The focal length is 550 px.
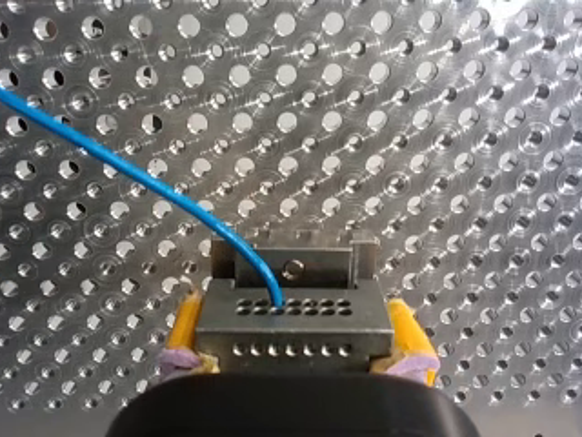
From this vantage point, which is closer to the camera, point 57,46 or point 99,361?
point 57,46

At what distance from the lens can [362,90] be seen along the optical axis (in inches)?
9.45

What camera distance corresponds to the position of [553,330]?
0.282 metres

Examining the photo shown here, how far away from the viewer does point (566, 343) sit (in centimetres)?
28.4

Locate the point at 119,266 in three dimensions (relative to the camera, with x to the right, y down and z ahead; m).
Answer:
(-0.084, 0.024, 0.268)

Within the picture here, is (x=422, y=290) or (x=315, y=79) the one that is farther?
(x=422, y=290)

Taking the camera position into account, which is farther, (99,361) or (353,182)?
(99,361)

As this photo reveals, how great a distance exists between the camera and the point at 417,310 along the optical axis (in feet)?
0.909

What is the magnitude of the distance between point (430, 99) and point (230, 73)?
0.288 ft

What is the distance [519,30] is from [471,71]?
0.024 m

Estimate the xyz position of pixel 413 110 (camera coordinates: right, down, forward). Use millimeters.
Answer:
(54, -48, 243)

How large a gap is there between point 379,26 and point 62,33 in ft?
0.433

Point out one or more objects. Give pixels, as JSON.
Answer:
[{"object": "connector", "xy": [291, 308]}]

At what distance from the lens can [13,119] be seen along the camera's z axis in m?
0.243

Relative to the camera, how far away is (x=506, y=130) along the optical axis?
0.247m

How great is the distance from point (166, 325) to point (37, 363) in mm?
73

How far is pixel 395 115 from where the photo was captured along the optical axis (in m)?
0.244

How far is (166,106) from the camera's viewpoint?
0.242m
